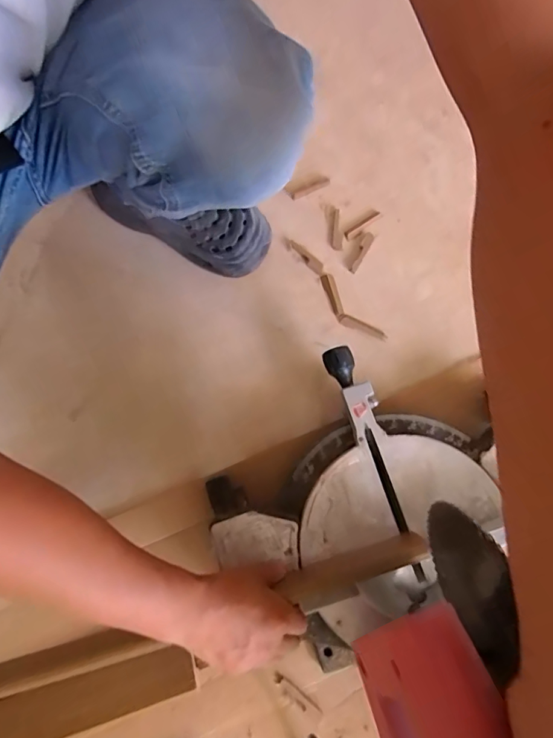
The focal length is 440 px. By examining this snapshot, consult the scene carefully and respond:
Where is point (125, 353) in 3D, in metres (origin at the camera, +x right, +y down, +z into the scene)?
(-0.244, -0.025, 0.714)

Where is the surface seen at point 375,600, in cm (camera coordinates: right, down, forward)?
(10.9, 25.6, 49.0)

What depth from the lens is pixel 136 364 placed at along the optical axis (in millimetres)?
711

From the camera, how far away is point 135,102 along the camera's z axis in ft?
0.876

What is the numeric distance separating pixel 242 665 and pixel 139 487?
294mm

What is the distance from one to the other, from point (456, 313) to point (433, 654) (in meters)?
0.534

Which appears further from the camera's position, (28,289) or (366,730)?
(28,289)

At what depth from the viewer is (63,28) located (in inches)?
12.27

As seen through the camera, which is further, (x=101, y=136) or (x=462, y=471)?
(x=462, y=471)

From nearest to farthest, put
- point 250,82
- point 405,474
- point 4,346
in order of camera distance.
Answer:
point 250,82, point 405,474, point 4,346

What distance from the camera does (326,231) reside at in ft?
2.262

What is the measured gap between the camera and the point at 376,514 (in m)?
0.534

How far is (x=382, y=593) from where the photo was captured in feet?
1.614

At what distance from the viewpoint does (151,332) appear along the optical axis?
727 mm

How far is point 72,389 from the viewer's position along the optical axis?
2.216 ft

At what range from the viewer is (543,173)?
16.6 centimetres

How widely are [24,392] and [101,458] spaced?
147mm

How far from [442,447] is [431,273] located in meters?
0.266

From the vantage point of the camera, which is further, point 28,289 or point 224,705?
point 28,289

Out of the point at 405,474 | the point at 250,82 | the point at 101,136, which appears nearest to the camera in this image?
the point at 250,82

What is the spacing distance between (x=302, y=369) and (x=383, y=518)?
242mm

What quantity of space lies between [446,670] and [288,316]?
0.538m

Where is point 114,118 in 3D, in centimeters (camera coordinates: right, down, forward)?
(-10.4, -16.1, 28.5)
